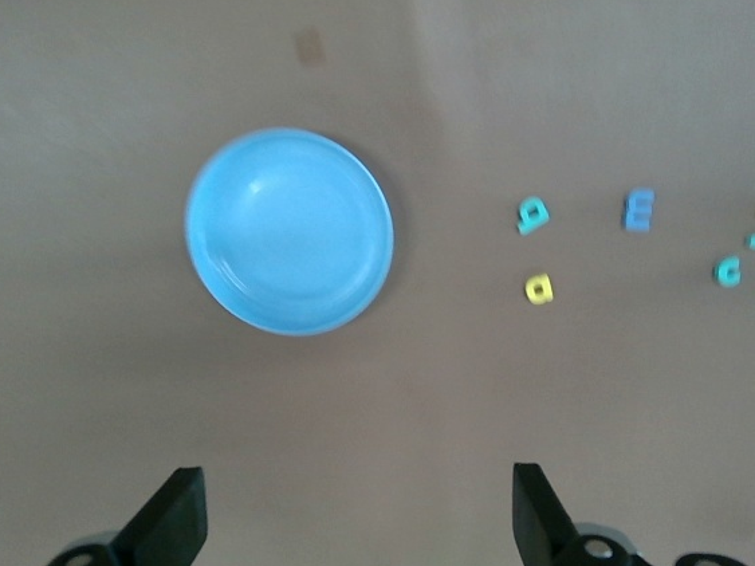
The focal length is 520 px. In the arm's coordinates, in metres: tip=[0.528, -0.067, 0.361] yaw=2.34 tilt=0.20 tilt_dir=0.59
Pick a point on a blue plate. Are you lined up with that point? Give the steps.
Blue plate: at (290, 225)
Where the gripper would land: (396, 237)
Offset right in the picture ≈ -0.104 m
Offset up in the picture ≈ 0.015 m
Picture right, in the arm's axes = (cos(yaw), sin(yaw)) = (cos(2.34), sin(2.34)) = (-0.696, 0.718)
Picture up, in the arm's axes = (-sin(yaw), cos(yaw)) = (-0.718, -0.696)
Move = offset right × picture right + offset up × picture up = -0.104 × (-0.696, 0.718) + 0.015 × (-0.718, -0.696) = (0.062, -0.085) m
New position = tip + move = (0.528, -0.067) + (0.062, -0.085) = (0.590, -0.152) m
Length of the move = √(0.062² + (-0.085)²) = 0.105 m
Lined up (within 0.02 m)? 0.105 ≥ 0.02, so no
